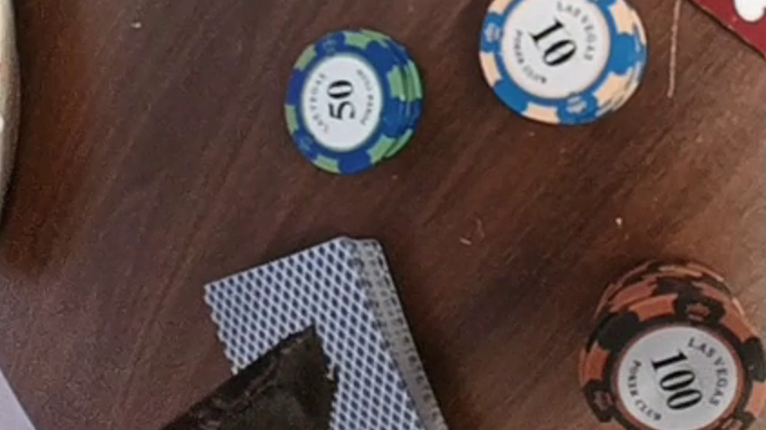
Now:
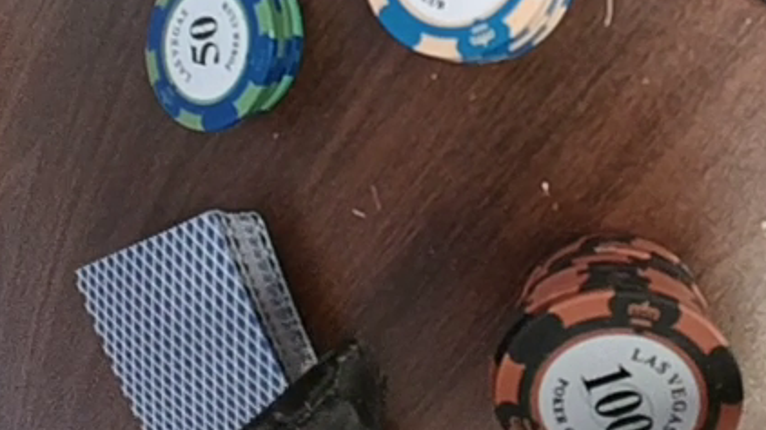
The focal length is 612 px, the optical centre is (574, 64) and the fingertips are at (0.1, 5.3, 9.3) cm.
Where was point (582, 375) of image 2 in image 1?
[651, 358]
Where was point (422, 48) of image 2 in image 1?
[528, 113]
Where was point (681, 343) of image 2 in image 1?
[725, 334]
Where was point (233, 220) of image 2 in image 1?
[358, 245]
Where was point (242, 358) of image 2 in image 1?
[360, 358]
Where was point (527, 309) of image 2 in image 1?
[611, 309]
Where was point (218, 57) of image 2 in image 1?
[354, 113]
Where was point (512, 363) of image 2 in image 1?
[599, 349]
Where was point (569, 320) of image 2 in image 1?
[643, 316]
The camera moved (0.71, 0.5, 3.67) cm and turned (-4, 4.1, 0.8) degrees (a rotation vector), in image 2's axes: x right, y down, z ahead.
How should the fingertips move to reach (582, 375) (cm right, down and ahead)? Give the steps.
In image 1: (651, 358)
Lens distortion: significant, but it mostly cancels in the depth
With the camera's turn undone = (651, 358) rotated by (4, -4.1, -0.8) degrees = (609, 305)
Parallax in y = 305 − 375 = -70 px
Pixels from centre = 305 − 64 = 241 px
Depth = (focal length × move down − pixels from centre × move ahead) ÷ parallax = (612 × 0.5 − 241 × 3.67) ÷ (-70) = (306 − 884.47) ÷ (-70) = -578.47 ÷ (-70) = 8.3 cm
Right of the camera ≈ 0.1 cm
Down from the camera ≈ 4.6 cm
From the fingertips = (right, down, depth) − fingertips = (0.1, 4.6, 8.3) − (0.1, 5.3, 9.3) = (0.0, -0.7, -1.0) cm
Would the fingertips close on that exact spot? maybe
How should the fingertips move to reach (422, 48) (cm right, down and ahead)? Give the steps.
In image 1: (528, 113)
Lens distortion: small
With the camera's turn undone = (528, 113) rotated by (4, -4.1, -0.8) degrees = (484, 71)
Parallax in x = 484 − 422 = 62 px
Pixels from centre = 484 − 574 = -90 px
Depth = (focal length × move right − pixels from centre × move ahead) ÷ parallax = (612 × 0.71 − (-90) × 3.67) ÷ 62 = (434.52 − (-330.3)) ÷ 62 = 764.82 ÷ 62 = 12.3 cm
Right of the camera = (x − centre x) × depth ÷ focal length = (422 − 574) × 12.3 ÷ 612 = -3.1 cm
Down from the camera = (y − centre y) × depth ÷ focal length = (48 − 64) × 12.3 ÷ 612 = -0.3 cm
From the fingertips = (right, down, depth) − fingertips = (-3.1, -0.3, 12.3) − (0.1, 5.3, 9.3) = (-3.2, -5.6, 3.0) cm
Would the fingertips close on that exact spot? no
